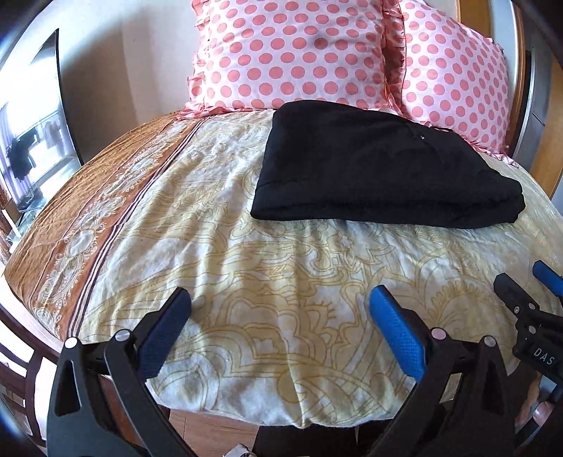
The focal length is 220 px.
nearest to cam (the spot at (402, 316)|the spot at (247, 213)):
spot at (402, 316)
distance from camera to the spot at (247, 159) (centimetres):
22.8
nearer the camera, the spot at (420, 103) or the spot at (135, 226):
spot at (135, 226)
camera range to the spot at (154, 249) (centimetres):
13.5
